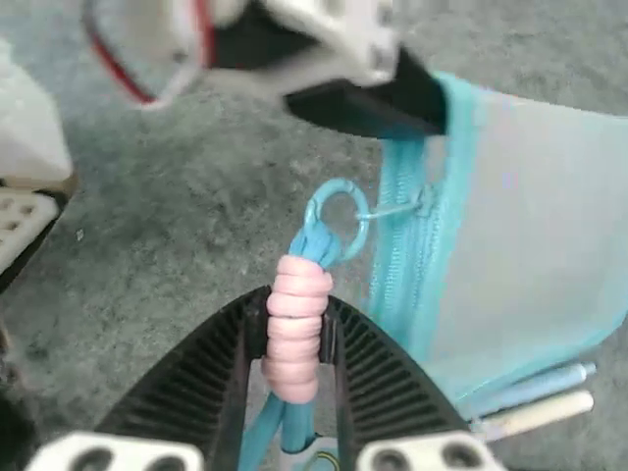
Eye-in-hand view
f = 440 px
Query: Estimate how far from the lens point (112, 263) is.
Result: 22.4 cm.
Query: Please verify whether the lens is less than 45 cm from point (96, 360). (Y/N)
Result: Y.
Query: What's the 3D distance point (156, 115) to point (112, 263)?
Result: 8.0 cm.
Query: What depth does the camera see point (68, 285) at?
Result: 22.0 cm.
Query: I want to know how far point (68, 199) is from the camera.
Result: 21.8 cm.
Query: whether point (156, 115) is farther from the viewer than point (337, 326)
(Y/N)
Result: Y.
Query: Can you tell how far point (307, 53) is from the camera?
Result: 9.4 cm.
